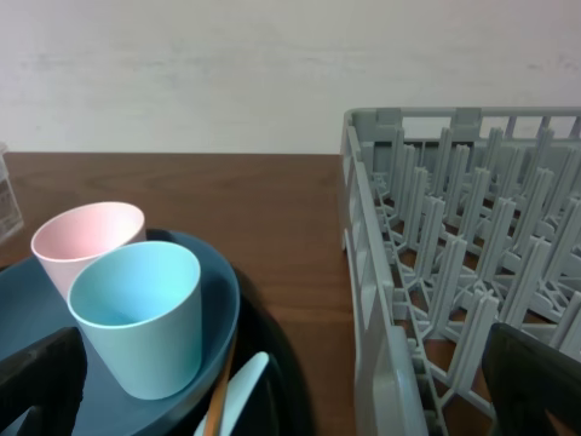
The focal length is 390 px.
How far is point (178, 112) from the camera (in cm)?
58.7
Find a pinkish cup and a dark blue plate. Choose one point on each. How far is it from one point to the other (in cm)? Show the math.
Pinkish cup: at (92, 229), depth ≈ 30.8 cm
Dark blue plate: at (12, 313), depth ≈ 29.5 cm
Difference across the image ≈ 8.4 cm
Depth difference = 30.8 - 29.5 = 1.3 cm
Straight-line distance = √(difference across the image² + depth difference²) = √(8.4² + 1.3²) = 8.5 cm
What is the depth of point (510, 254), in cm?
34.5
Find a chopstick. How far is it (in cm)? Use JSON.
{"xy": [219, 394], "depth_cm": 23.6}
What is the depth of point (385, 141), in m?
0.44
